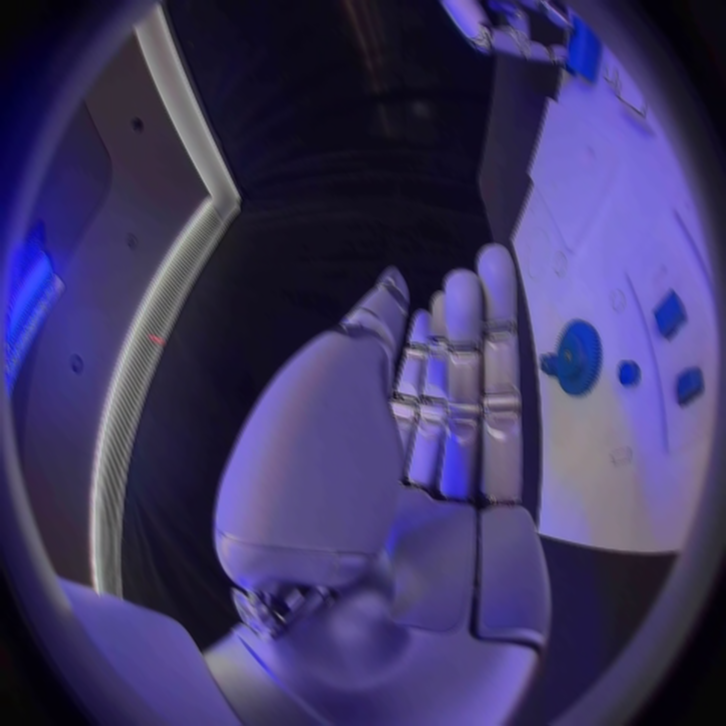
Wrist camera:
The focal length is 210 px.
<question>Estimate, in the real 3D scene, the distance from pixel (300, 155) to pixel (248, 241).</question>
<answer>About 24.0 inches.</answer>
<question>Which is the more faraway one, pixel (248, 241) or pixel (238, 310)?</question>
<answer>Pixel (248, 241).</answer>
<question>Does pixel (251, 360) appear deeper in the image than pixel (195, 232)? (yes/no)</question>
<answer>No.</answer>
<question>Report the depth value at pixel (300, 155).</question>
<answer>About 42.9 inches.</answer>
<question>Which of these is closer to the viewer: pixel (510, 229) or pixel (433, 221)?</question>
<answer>Pixel (510, 229).</answer>
